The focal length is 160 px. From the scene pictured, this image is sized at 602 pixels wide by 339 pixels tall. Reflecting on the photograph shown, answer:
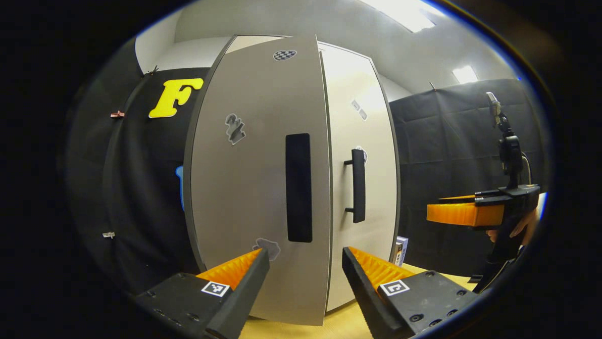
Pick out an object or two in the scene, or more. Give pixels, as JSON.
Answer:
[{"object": "small box", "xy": [401, 250]}, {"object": "light wooden bench", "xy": [305, 333]}, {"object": "flat black vertical handle", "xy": [299, 187]}, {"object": "tall pale cabinet", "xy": [366, 81]}]

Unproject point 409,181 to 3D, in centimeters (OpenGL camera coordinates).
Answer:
(80.7, -9.5, -100.7)

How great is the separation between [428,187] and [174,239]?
5.129 ft

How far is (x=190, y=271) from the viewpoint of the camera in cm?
53.3

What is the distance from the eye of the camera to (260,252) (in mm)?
132

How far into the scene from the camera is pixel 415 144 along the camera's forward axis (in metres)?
0.978

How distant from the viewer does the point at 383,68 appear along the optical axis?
166.5 cm

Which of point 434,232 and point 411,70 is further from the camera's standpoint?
point 411,70

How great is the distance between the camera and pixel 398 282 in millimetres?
58

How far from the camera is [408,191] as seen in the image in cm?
100.3

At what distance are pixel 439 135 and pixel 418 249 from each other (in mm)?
950

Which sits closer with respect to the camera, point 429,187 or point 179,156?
point 179,156

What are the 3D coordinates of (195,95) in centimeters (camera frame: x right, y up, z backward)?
(-59.2, 47.9, -67.4)

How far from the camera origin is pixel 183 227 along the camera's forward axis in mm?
586

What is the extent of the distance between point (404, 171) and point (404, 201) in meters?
0.264

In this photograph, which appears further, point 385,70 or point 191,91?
point 385,70

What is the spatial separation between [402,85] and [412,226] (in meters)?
2.452

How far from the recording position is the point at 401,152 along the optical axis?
1089mm
